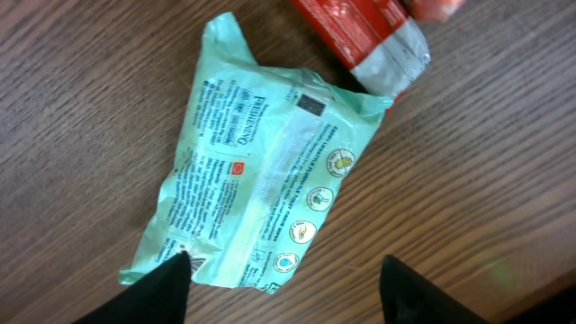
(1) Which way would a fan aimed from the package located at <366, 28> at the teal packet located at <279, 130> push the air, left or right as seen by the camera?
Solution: left
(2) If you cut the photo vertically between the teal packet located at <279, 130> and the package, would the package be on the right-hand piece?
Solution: yes
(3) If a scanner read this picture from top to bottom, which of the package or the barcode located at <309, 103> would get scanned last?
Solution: the barcode
